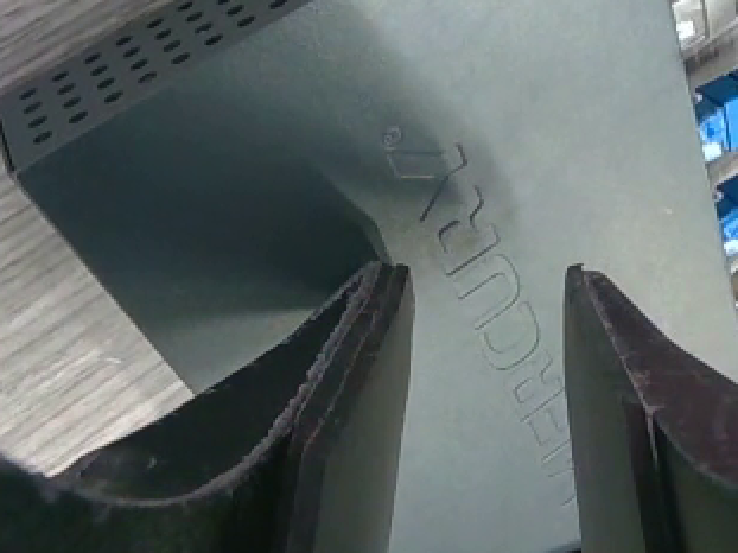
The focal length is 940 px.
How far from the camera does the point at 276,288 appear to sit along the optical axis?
0.15 meters

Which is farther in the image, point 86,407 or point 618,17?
point 86,407

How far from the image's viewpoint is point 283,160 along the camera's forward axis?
134 mm

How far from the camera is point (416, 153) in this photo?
14.3 centimetres

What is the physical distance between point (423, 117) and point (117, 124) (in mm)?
44

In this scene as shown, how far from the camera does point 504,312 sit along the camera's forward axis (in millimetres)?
169

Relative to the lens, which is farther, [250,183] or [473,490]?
[473,490]

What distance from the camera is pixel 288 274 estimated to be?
14.5 centimetres

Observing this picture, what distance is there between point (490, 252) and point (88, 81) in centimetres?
6.9

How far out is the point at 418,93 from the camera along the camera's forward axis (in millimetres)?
138

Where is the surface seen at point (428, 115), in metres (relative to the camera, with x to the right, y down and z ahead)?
(0.009, -0.025, 0.140)

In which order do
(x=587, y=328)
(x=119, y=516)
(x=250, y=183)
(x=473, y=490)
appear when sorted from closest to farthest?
1. (x=119, y=516)
2. (x=587, y=328)
3. (x=250, y=183)
4. (x=473, y=490)

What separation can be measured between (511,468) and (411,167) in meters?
0.08

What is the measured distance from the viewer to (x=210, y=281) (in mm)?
140

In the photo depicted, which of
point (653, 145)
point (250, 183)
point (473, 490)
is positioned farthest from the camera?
point (473, 490)

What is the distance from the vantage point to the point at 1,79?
13.7 cm

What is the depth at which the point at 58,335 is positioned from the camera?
0.16 meters

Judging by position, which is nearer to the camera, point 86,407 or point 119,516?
point 119,516

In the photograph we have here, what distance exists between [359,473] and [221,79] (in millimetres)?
54

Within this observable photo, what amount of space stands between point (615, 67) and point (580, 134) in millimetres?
13

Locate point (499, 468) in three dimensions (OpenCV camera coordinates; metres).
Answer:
(0.027, 0.038, 0.192)

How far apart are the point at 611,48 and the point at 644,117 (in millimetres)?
17

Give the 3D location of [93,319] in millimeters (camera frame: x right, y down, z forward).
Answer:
(-45, 7, 165)
